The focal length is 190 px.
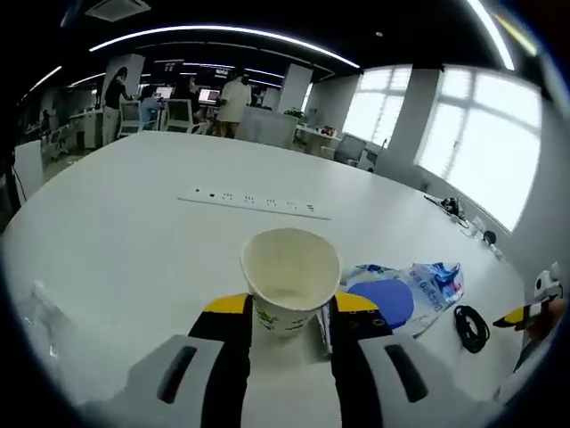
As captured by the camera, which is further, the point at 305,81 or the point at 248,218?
the point at 305,81

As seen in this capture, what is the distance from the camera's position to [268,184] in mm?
437

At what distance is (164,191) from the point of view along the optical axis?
11.33 inches

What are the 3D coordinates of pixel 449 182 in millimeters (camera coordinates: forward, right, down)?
(1686, 1942, -361)

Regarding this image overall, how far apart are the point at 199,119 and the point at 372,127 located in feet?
9.997

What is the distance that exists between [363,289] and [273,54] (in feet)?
19.217

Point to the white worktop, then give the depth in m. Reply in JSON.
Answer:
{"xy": [134, 223], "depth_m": 0.198}

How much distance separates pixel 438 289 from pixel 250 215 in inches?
13.17

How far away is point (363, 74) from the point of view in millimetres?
3367

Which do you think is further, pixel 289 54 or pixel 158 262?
pixel 289 54

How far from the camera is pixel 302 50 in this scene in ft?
11.485

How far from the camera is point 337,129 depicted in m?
4.382

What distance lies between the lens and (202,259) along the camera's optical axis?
7.76 inches

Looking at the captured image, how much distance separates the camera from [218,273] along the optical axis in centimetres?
18.8

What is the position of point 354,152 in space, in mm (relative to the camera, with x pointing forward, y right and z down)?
(2756, 989, -942)

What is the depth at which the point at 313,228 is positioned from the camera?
323mm

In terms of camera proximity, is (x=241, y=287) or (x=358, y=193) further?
(x=358, y=193)

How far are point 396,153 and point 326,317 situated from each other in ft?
9.974
